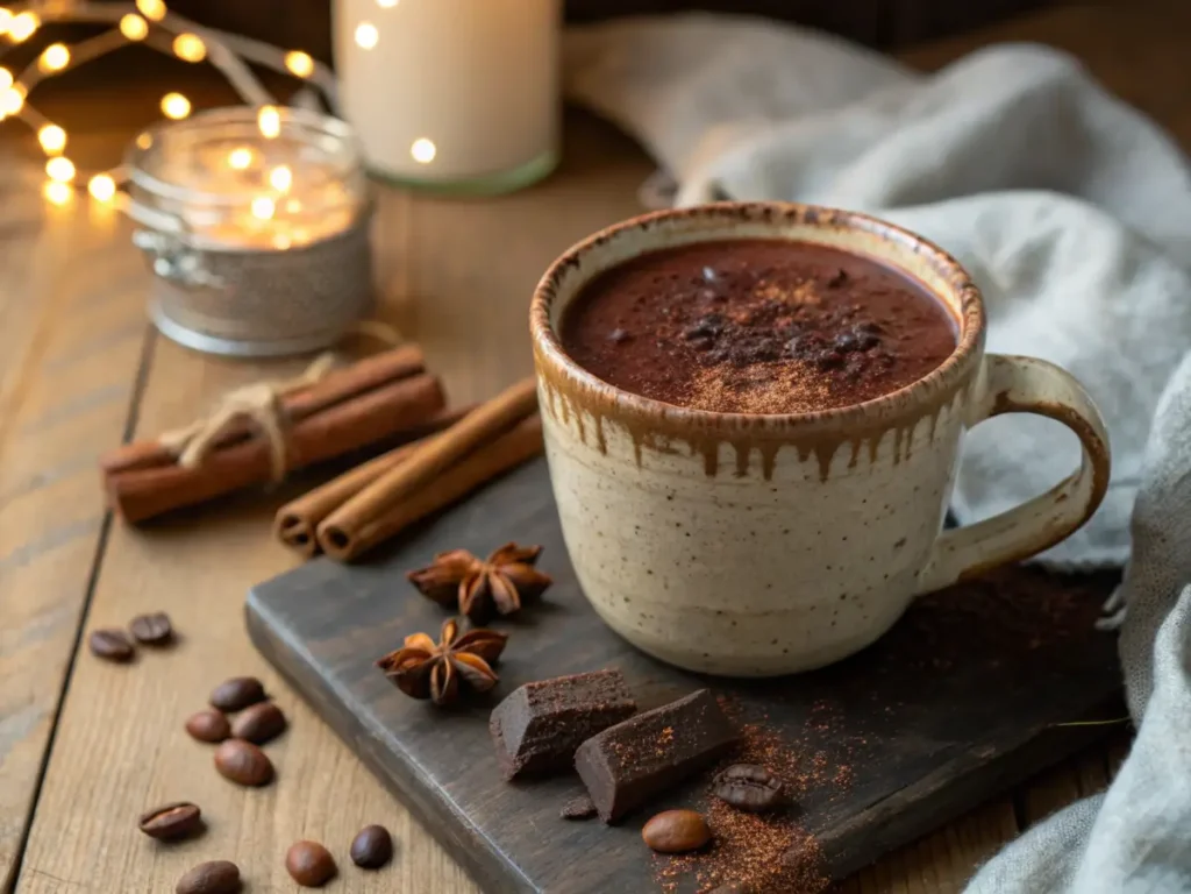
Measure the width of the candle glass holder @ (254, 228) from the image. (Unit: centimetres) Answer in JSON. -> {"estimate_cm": 7.0}
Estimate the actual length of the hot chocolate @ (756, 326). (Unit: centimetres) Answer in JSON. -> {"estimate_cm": 8.2}
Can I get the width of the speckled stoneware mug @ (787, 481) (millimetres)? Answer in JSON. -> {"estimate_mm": 113}
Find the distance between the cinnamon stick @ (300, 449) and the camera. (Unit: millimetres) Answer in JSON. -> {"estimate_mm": 549}
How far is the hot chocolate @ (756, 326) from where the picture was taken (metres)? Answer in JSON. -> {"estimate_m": 0.476}
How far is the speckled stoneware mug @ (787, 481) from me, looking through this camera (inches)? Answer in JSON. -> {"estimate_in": 17.5}
